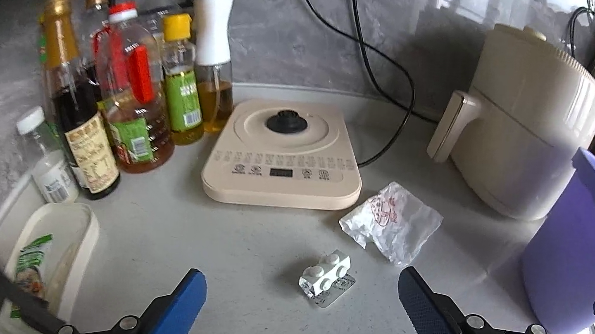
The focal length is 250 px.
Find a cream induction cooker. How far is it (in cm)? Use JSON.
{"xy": [279, 153], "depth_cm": 28.8}
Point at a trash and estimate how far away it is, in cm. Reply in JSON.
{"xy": [393, 218], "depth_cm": 25.5}
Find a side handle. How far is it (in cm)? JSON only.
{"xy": [462, 109], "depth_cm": 26.0}
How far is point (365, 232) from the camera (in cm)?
24.0
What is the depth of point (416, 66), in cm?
35.3
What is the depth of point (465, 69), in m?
0.34
